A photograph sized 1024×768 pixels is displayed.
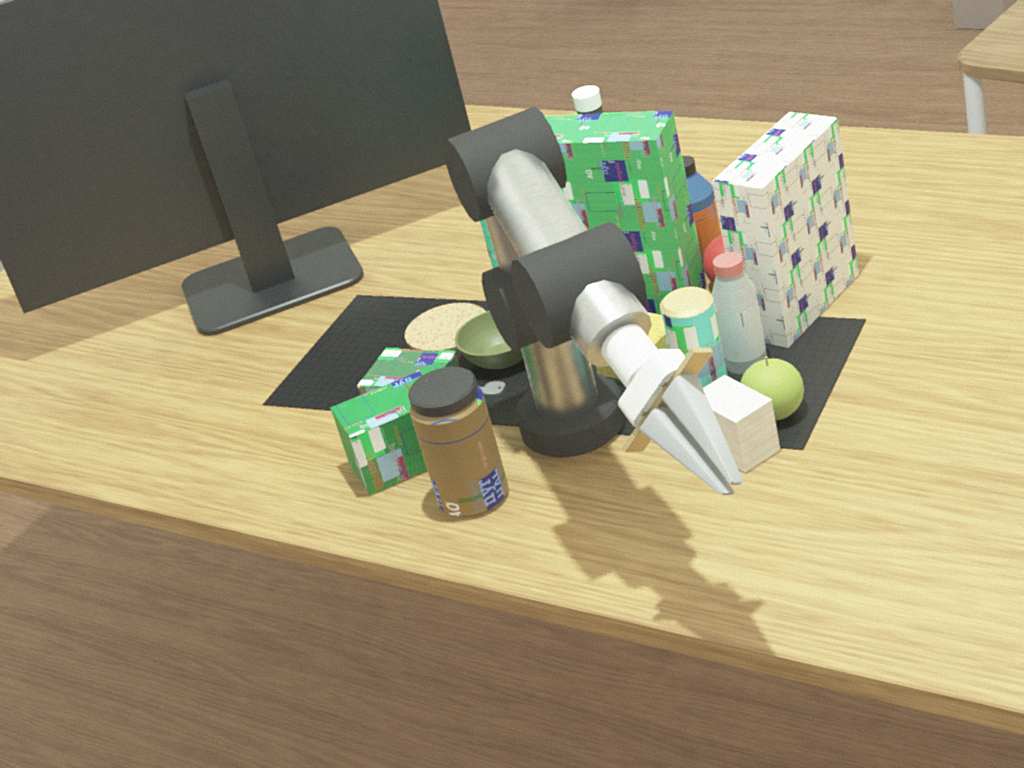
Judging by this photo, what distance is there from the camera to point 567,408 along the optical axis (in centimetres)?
182.3

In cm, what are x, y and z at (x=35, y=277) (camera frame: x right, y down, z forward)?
(-58.3, -13.0, 218.9)

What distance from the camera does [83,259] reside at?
2197 millimetres

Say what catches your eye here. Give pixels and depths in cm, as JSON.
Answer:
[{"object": "bottle", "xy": [737, 314], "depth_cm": 184.6}, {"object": "coaster", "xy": [440, 326], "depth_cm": 209.9}]

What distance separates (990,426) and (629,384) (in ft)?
1.392

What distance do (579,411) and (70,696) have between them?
1.246 metres

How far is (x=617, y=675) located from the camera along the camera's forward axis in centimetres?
249.6

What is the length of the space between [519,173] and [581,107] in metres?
0.375

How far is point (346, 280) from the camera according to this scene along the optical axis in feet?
7.333

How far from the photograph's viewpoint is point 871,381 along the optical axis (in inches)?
71.96

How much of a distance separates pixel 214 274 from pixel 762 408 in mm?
885

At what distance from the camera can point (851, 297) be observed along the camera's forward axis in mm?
1966

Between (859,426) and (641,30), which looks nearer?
(859,426)

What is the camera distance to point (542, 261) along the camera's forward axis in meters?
1.537

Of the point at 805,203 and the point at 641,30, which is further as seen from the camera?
the point at 641,30

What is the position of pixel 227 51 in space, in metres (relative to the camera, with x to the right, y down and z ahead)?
(-0.339, -0.396, 2.131)

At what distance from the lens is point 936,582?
156.0 centimetres

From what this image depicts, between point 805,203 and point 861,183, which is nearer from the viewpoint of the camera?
point 805,203
